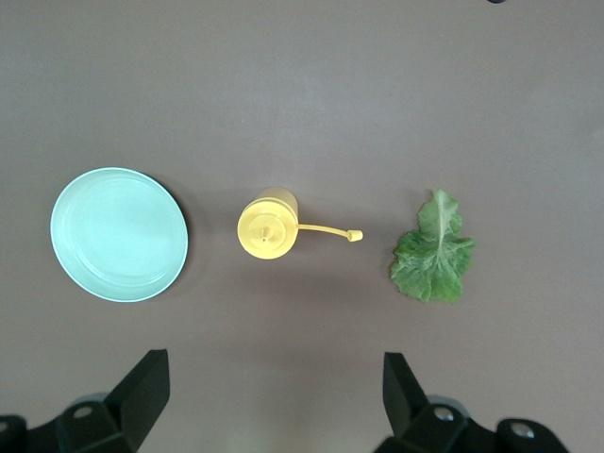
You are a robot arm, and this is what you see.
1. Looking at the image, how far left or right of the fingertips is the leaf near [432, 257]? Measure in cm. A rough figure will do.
Right: 20 cm
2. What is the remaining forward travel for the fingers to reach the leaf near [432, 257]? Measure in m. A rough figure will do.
0.36 m
